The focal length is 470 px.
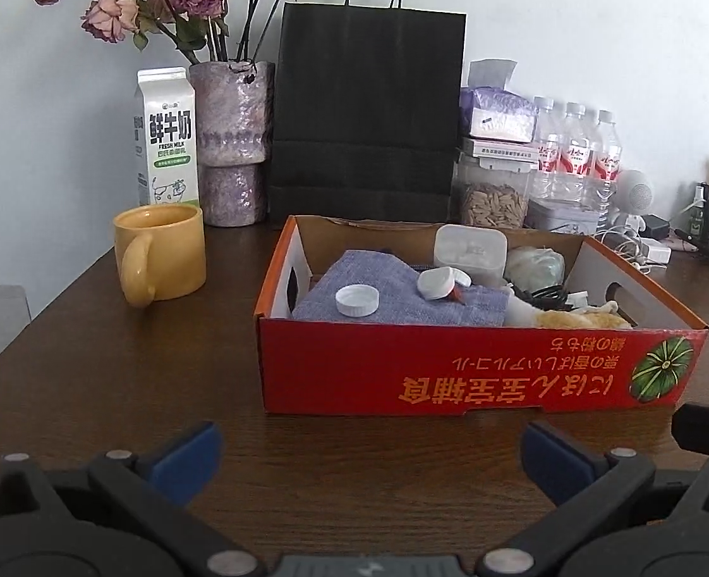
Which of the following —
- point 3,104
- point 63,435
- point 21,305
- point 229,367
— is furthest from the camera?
point 21,305

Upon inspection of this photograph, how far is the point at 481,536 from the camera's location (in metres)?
0.213

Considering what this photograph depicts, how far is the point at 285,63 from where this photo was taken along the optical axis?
0.593 meters

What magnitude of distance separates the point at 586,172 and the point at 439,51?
1.098 feet

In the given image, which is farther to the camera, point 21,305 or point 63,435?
point 21,305

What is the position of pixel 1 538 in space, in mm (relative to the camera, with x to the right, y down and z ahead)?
(-57, 38, 51)

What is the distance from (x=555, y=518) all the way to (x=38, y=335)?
1.474 ft

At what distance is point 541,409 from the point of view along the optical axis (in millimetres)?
305

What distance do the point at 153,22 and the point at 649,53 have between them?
2.718 ft

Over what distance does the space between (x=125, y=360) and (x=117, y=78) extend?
57.8 cm

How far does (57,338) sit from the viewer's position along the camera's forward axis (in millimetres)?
367

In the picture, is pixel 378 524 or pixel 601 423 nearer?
pixel 378 524

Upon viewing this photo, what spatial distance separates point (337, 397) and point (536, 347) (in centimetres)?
13.0

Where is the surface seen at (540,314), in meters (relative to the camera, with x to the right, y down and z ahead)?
(0.137, 0.018, 0.329)

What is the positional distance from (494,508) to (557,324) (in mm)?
142

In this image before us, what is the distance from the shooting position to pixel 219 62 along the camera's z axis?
0.567 metres

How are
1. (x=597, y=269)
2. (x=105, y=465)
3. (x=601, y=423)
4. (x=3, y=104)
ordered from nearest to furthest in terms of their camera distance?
1. (x=105, y=465)
2. (x=601, y=423)
3. (x=597, y=269)
4. (x=3, y=104)

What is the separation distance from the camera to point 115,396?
305mm

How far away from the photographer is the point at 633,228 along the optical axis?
2.468ft

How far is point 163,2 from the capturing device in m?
0.547

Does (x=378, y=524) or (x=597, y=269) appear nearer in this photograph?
(x=378, y=524)

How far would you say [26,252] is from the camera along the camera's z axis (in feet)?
2.595

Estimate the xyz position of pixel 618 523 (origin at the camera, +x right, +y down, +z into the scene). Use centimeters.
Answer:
(4.8, 4.3, 6.9)
